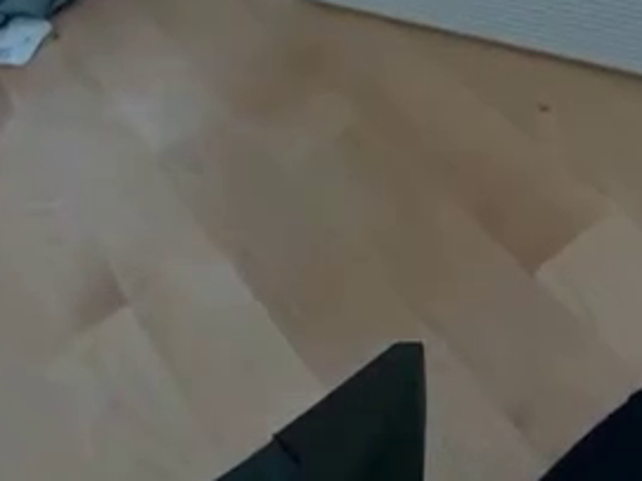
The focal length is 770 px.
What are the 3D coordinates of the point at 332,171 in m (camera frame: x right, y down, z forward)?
(0.007, -0.030, 0.343)

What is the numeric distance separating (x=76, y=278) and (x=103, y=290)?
1.6 cm

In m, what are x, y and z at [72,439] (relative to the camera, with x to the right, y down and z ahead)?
(-0.091, 0.075, 0.311)

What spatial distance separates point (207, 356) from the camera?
1.018 feet

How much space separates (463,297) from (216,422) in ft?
0.332

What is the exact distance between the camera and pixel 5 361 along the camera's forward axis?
1.126 feet

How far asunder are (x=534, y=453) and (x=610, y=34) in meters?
0.174

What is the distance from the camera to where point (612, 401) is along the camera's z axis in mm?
245

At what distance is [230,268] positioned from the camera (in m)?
0.331

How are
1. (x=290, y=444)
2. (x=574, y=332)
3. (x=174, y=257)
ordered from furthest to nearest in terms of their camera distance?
(x=174, y=257) > (x=574, y=332) > (x=290, y=444)

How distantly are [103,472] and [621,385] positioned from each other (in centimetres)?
18.9

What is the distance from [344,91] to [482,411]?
0.175 m

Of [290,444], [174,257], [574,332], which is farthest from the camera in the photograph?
[174,257]

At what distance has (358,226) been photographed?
1.054ft

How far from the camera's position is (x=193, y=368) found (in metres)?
0.310

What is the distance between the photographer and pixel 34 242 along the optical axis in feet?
1.242

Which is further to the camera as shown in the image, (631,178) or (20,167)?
(20,167)

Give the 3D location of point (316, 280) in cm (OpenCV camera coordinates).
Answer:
(-0.1, 1.6, 31.3)

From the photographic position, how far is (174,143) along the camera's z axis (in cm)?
38.6

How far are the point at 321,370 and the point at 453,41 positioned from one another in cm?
17.4

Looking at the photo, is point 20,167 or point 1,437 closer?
point 1,437

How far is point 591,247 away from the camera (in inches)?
10.97

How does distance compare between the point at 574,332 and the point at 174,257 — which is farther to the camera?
the point at 174,257
